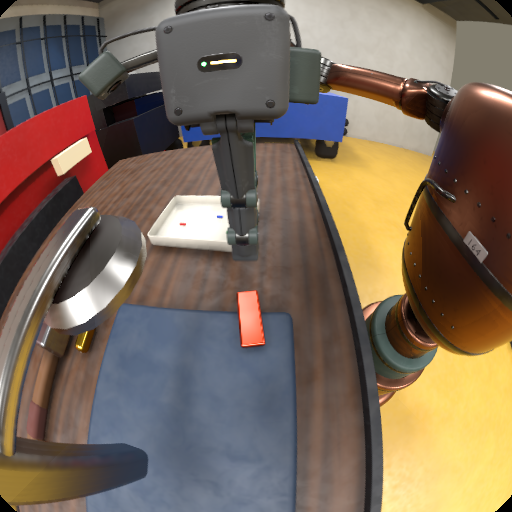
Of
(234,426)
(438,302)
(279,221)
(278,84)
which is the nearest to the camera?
(278,84)

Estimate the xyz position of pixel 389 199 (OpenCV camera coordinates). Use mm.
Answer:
(1602, -678, 2124)

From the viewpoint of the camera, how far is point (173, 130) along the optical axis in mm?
2550

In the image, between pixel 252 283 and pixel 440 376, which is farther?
pixel 440 376

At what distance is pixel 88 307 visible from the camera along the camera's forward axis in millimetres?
81

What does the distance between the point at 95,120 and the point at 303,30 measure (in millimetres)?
3818

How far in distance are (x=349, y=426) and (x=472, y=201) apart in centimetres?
37.3

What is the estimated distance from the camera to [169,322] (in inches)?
13.02

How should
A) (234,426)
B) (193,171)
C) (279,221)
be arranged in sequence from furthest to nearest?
(193,171) → (279,221) → (234,426)

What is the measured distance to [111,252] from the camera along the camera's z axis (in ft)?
0.32

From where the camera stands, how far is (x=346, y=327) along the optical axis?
13.59 inches

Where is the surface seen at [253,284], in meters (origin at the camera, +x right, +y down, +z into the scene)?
(-0.005, 0.056, 0.416)

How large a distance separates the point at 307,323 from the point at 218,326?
156 mm

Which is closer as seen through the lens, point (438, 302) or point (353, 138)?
point (438, 302)

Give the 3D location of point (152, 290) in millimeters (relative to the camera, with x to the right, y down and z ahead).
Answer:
(-219, 73, 407)

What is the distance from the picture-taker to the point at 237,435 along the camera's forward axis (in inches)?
8.37

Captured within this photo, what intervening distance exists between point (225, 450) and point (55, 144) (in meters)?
1.44

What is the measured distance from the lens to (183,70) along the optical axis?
0.203 feet

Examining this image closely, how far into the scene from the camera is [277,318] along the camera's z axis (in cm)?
33.6

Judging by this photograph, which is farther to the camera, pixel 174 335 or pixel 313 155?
pixel 313 155

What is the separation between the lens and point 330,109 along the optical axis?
2135 mm

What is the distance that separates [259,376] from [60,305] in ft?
0.89

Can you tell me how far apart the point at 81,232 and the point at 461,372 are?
1.88m
